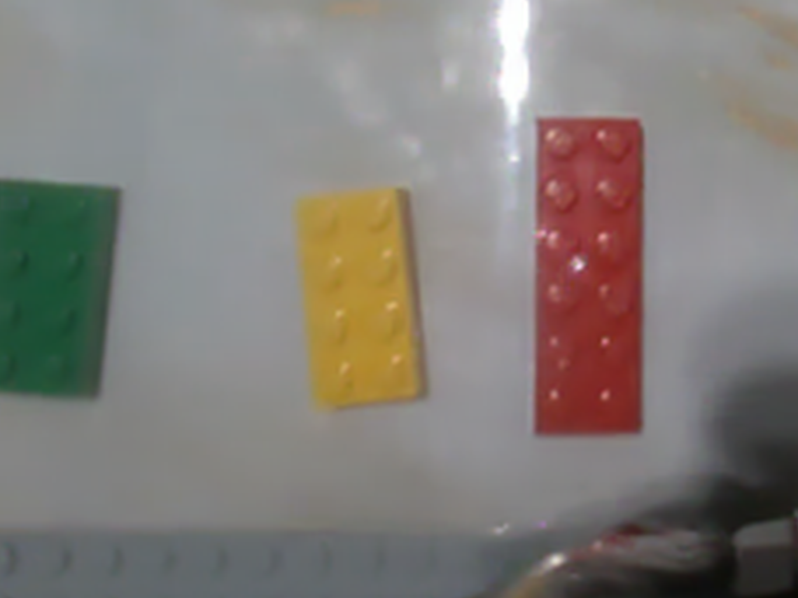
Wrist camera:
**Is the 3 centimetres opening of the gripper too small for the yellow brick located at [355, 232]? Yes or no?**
no

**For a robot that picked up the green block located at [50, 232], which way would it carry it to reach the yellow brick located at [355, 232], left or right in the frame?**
right

